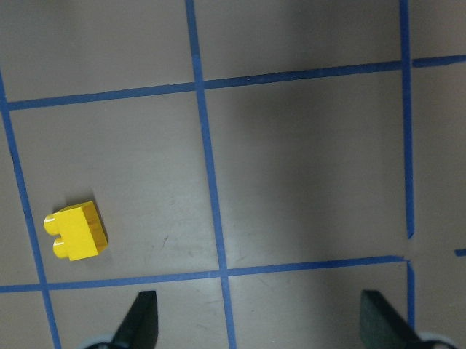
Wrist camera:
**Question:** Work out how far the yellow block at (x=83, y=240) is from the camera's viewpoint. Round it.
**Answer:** Approx. 40 cm.

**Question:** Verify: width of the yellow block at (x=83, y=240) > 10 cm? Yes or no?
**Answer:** No.

